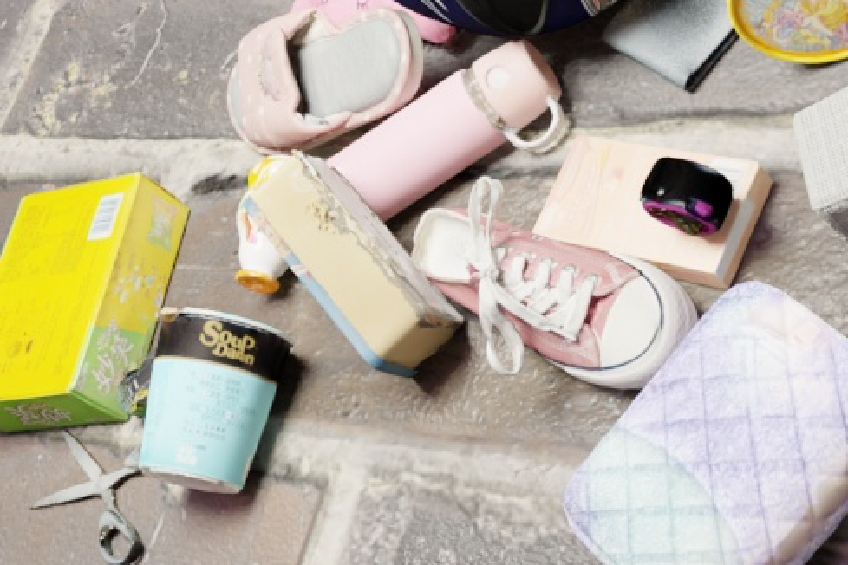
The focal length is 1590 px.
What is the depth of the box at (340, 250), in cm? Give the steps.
Opposite edges: (263, 158), (429, 357)
Physical span across the line of sight ~ 18.7 cm
Span in pixels = sqrt((429 - 263)**2 + (357 - 158)**2) = 259 px
Distance from the camera = focal length * physical span / span in pixels = 1590 * 18.7 / 259 = 114.8 cm
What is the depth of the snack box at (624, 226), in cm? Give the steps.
Opposite edges: (560, 169), (753, 233)
Physical span across the line of sight ~ 14.0 cm
Span in pixels = sqrt((753 - 560)**2 + (233 - 169)**2) = 203 px
Distance from the camera = focal length * physical span / span in pixels = 1590 * 14.0 / 203 = 109.7 cm
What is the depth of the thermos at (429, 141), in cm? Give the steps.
Opposite edges: (355, 192), (548, 61)
Physical span across the line of sight ~ 17.9 cm
Span in pixels = sqrt((548 - 355)**2 + (192 - 61)**2) = 233 px
Distance from the camera = focal length * physical span / span in pixels = 1590 * 17.9 / 233 = 122.2 cm
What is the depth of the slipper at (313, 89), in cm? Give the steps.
Opposite edges: (227, 79), (422, 78)
Physical span across the line of sight ~ 16.0 cm
Span in pixels = sqrt((422 - 227)**2 + (79 - 78)**2) = 195 px
Distance from the camera = focal length * physical span / span in pixels = 1590 * 16.0 / 195 = 130.5 cm
